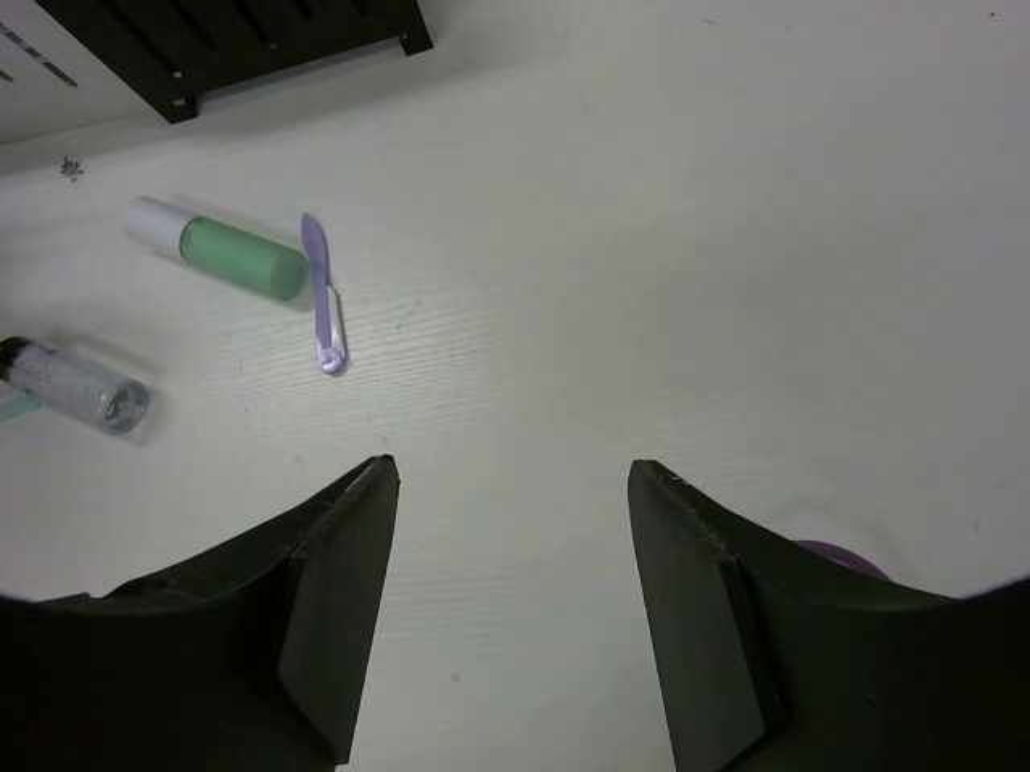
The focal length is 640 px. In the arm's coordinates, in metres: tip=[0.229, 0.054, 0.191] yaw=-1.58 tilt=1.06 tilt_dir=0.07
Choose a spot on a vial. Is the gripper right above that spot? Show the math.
Vial: at (84, 390)
Going straight down, the gripper lands at: (563, 495)
Error right in the image ≈ -0.273 m
Error up in the image ≈ 0.059 m
Image right, in the arm's axes = (cos(yaw), sin(yaw)) = (cos(-1.58), sin(-1.58)) = (-0.009, -1.000)
Image up, in the arm's axes = (-sin(yaw), cos(yaw)) = (1.000, -0.009)
Move = error right × image right + error up × image up = -0.273 × (-0.009, -1.000) + 0.059 × (1.000, -0.009) = (0.061, 0.272) m
Goal = tip + move = (0.229, 0.054) + (0.061, 0.272) = (0.290, 0.326) m
Length of the move = √(0.061² + 0.272²) = 0.279 m
Lined up (within 0.02 m)? 0.279 ≥ 0.02, so no
